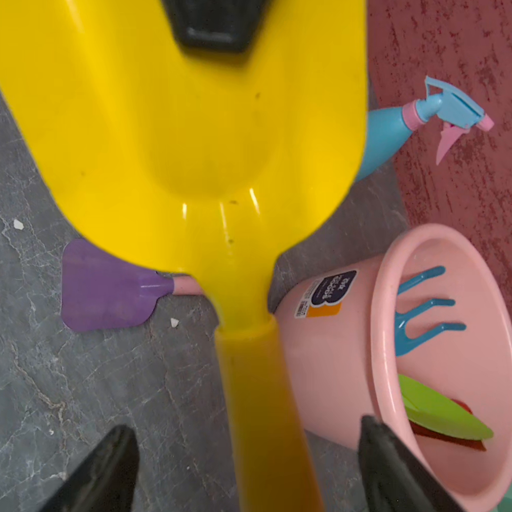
**Question:** Lateral shift needed to align the end effector with the purple blade in metres? Return JSON. Count right as positive.
**Answer:** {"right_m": -0.124}

**Question:** sideways and vertical correction to aim the gripper at the blue spray bottle in metres? Return JSON. Positive means right and up.
**Answer:** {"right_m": 0.177, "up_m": 0.028}

**Question:** how far from the pink bucket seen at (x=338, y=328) are the gripper tips right now
In metres, please. Return JSON.
**Answer:** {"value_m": 0.213}

**Question:** How much reach is still needed along the approach axis to get level with the blue spray bottle in metres? Return JSON.
**Answer:** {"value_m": 0.378}

**Question:** how far till the fingertips are even with the purple blade
In metres, please. Return JSON.
**Answer:** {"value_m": 0.197}

